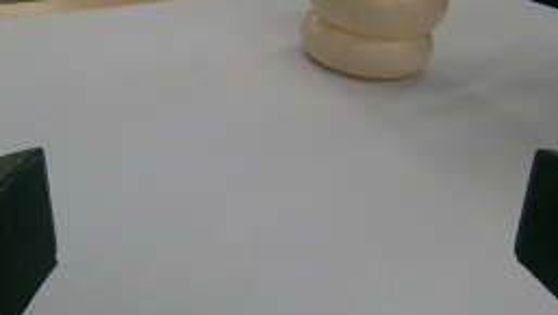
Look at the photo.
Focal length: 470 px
The distance between the lens and pixel <300, 40> is 41.8 cm.
The depth of pixel <116, 38> is 37.2 cm.
The distance between the lens and pixel <313, 137> is 28.7 cm.
Relative to the camera, pixel <87, 190> sits at a depth of 21.8 cm.
The 3D distance between pixel <87, 190> and pixel <424, 270> comes to 15.7 cm.
The estimated depth of pixel <424, 270> from the camera is 21.0 cm.
The range from the camera to pixel <363, 268> is 20.5 cm.
The camera's distance to pixel <333, 268> comes out to 20.2 cm.
